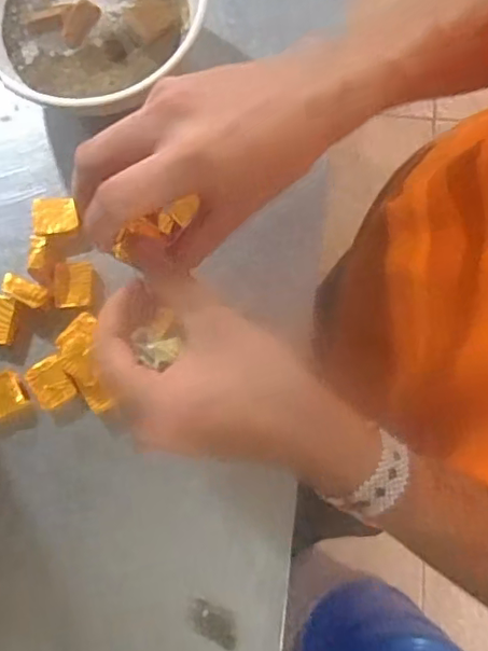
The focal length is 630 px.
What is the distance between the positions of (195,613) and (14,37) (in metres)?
0.388

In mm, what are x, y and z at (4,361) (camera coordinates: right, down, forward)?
(-158, 24, 409)

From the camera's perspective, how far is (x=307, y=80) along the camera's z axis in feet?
0.954

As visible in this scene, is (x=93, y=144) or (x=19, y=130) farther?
(x=19, y=130)

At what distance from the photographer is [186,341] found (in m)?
0.290

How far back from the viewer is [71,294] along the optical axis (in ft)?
1.319

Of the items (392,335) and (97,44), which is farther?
(392,335)

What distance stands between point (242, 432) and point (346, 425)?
48 mm

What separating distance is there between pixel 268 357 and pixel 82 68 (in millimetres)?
242

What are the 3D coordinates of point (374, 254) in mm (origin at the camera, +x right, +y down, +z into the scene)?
(103, -56, 497)

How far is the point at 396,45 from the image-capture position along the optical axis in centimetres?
32.3

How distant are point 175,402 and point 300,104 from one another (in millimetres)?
149

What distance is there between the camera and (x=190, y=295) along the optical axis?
30.4cm

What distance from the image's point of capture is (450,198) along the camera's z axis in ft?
1.316

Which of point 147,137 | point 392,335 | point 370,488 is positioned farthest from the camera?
point 392,335

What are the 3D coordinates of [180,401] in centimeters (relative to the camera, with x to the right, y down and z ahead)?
(-2.9, 3.4, 28.5)

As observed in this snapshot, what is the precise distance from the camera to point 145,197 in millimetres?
262

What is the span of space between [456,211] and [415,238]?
53 millimetres

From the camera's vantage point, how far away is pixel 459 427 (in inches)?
15.02

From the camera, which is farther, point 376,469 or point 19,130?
point 19,130

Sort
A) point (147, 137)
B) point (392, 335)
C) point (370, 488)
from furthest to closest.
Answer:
1. point (392, 335)
2. point (370, 488)
3. point (147, 137)

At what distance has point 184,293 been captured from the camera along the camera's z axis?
304 mm

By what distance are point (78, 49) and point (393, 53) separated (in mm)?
207
